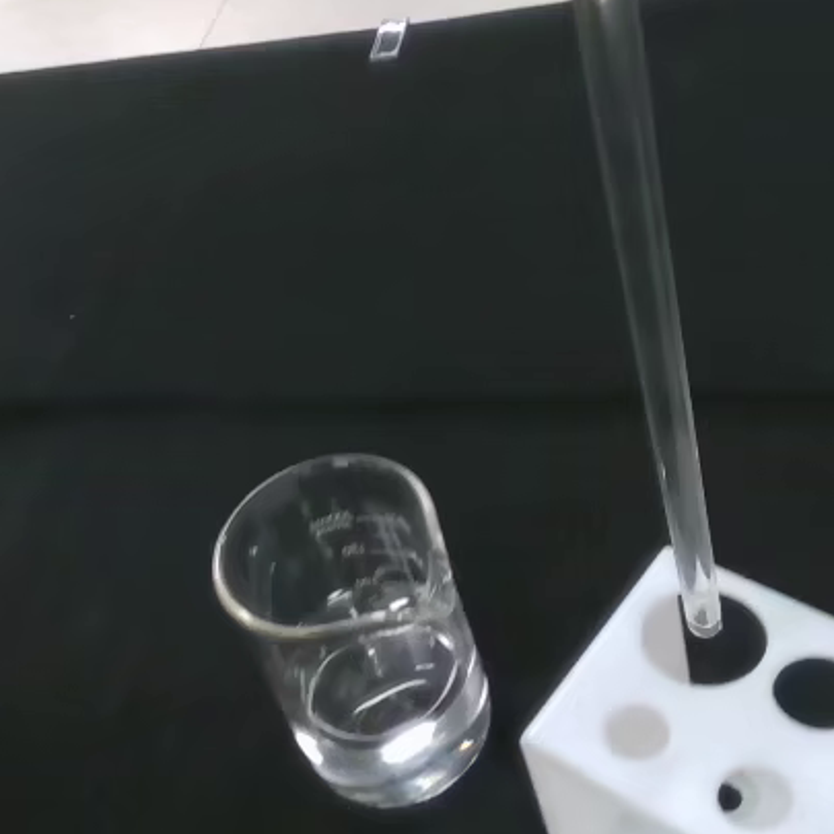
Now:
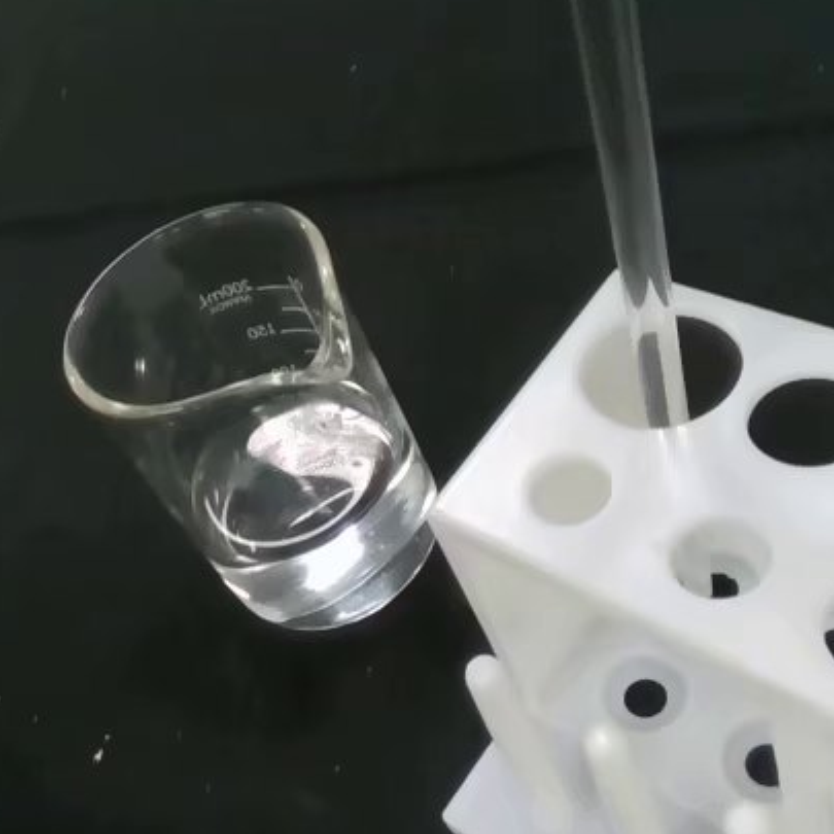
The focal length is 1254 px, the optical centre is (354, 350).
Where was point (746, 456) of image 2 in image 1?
[772, 715]
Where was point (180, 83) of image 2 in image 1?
[246, 285]
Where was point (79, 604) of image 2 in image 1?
[170, 767]
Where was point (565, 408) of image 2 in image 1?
[633, 664]
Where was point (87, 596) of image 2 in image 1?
[177, 760]
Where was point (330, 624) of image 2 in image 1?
[397, 804]
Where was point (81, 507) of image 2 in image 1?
[168, 677]
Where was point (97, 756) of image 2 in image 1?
out of view
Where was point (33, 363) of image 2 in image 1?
[115, 540]
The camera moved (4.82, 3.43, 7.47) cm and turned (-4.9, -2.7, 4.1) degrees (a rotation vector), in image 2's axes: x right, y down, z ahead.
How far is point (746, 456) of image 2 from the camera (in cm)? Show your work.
Match in image 1: (772, 715)
Lens distortion: small
Without the rotation = (772, 715) rotated by (4.9, 2.7, -4.1) degrees = (851, 574)
Parallax in y = 574 − 456 = 118 px
Pixels from centre = 574 − 350 = 224 px
Depth = (focal length × move down − pixels from centre × move ahead) ÷ parallax = (1254 × 3.43 − 224 × 7.47) ÷ 118 = (4301.22 − 1673.28) ÷ 118 = 2627.94 ÷ 118 = 22.3 cm
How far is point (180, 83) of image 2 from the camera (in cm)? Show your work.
Match in image 1: (246, 285)
Lens distortion: small
Without the rotation = (246, 285) rotated by (4.9, 2.7, -4.1) degrees = (296, 183)
Parallax in x = 296 − 180 = 116 px
Pixels from centre = 296 − 354 = -58 px
Depth = (focal length × move right − pixels from centre × move ahead) ÷ parallax = (1254 × 4.82 − (-58) × 7.47) ÷ 116 = (6044.28 − (-433.26)) ÷ 116 = 6477.54 ÷ 116 = 55.8 cm
